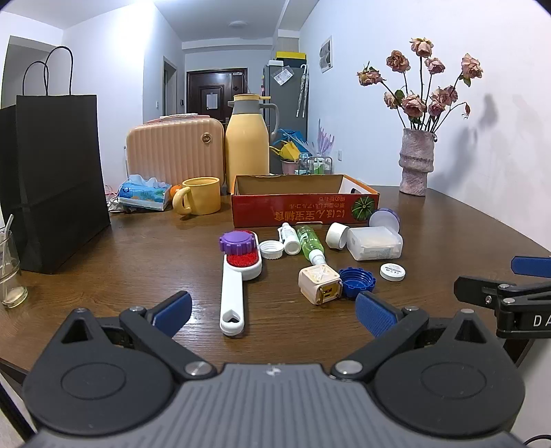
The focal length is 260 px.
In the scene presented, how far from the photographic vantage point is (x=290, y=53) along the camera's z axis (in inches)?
114.02

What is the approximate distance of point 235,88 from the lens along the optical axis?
4396 millimetres

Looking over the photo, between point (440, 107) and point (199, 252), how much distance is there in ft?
2.66

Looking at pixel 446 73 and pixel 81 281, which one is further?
pixel 446 73

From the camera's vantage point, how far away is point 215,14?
2715 mm

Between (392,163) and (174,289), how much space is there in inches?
55.17

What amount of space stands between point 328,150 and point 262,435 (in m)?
2.62

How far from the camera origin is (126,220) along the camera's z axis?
58.7 cm

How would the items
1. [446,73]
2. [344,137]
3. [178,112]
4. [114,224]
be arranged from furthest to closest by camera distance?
[178,112] > [344,137] > [446,73] > [114,224]

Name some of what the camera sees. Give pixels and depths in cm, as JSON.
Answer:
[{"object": "small peach suitcase", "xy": [173, 151], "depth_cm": 69.9}, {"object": "yellow thermos jug", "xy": [247, 137], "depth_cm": 72.7}, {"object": "matching mug", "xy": [201, 195], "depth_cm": 59.9}, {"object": "tissue pack", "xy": [144, 192], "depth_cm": 61.6}, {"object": "grey fridge", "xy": [285, 103], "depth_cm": 304.4}, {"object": "black paper shopping bag", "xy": [58, 179], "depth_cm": 35.3}]

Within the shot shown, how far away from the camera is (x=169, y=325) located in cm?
11.0

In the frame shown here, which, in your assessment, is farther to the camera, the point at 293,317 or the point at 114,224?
the point at 114,224

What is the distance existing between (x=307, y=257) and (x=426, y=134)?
69.3 centimetres

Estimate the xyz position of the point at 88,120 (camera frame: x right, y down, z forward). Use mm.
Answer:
(-415, -245, 423)

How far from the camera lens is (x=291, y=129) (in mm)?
3183

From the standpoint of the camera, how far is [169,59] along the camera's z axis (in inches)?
122.86

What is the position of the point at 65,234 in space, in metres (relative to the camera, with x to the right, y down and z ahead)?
(-0.412, 0.008, 0.383)

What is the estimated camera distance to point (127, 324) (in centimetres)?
7.7
